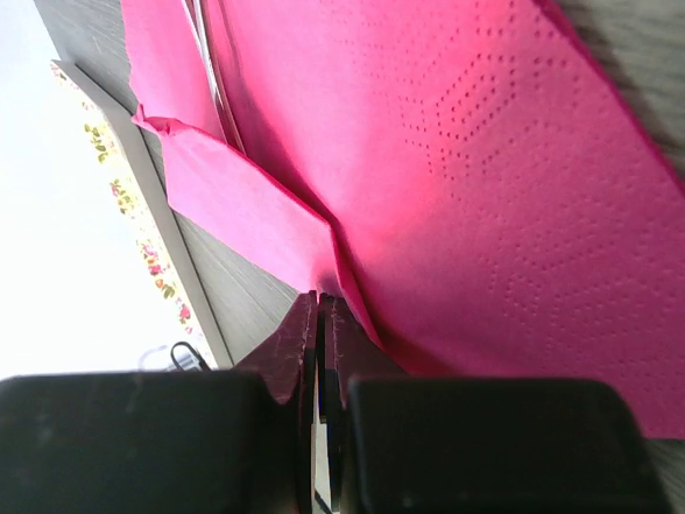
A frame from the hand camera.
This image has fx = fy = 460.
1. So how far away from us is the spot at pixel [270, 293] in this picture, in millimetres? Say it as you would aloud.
Two hundred seventeen millimetres.
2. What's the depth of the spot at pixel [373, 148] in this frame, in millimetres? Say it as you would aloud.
Ninety-six millimetres.
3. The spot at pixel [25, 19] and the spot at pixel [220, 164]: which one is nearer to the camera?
The spot at pixel [220, 164].
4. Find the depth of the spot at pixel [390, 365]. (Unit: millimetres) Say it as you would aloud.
Eighty-eight millimetres.
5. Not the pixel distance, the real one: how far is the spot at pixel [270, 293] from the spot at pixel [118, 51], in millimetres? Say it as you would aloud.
One hundred sixty-one millimetres.
